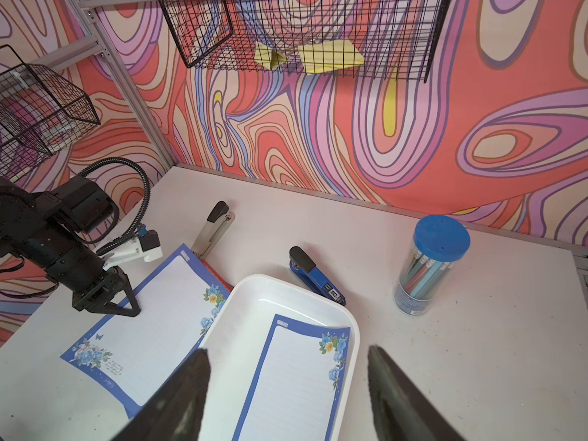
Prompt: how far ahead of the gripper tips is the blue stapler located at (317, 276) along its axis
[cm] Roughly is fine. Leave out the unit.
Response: 35

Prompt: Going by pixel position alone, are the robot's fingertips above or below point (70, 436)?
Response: above

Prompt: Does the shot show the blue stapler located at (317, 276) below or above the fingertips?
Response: above

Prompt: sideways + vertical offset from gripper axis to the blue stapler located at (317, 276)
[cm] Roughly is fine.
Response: right: 5; down: 24

